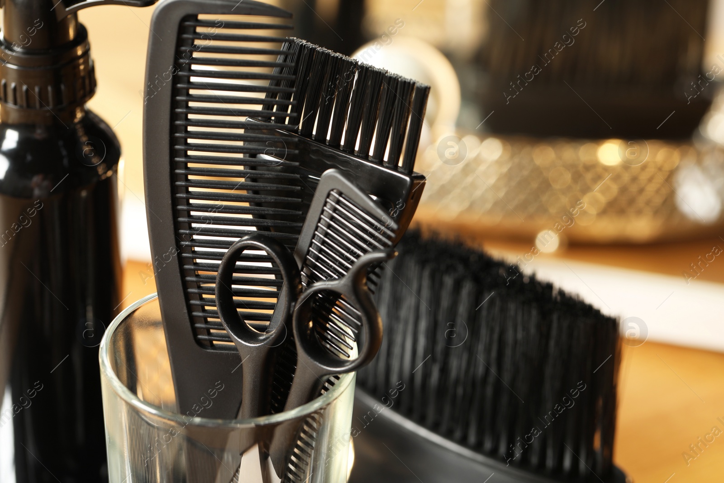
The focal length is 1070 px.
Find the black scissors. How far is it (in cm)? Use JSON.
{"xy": [295, 322], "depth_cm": 31.5}
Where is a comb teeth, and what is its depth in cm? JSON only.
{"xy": [231, 164], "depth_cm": 34.3}
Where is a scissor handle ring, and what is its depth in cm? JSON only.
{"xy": [360, 304], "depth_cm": 30.1}
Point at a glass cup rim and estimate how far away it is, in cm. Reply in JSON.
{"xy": [196, 419], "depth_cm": 30.7}
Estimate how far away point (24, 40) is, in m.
0.35
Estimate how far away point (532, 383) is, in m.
0.45
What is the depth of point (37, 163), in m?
0.35
